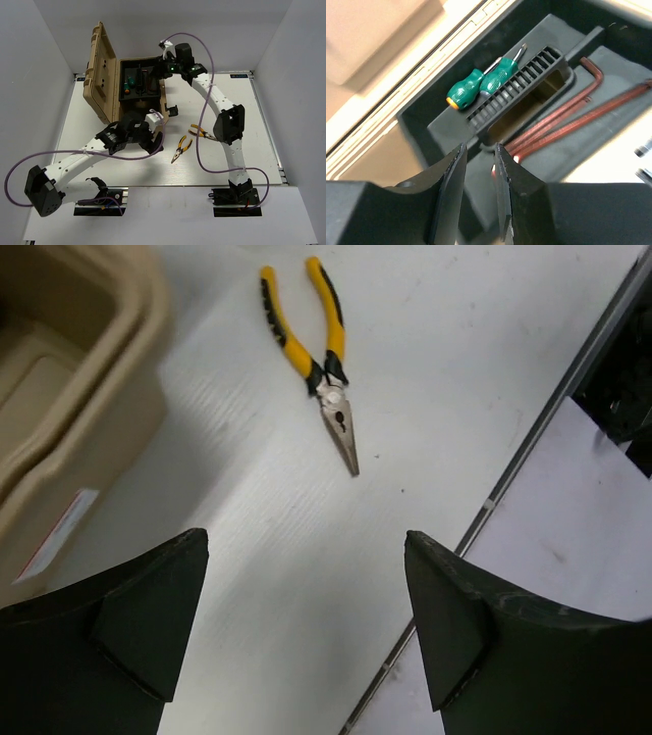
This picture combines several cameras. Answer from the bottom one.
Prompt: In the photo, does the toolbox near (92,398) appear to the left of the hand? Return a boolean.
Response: True

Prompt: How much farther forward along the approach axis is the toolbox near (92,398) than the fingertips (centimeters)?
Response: Around 1.6 cm.

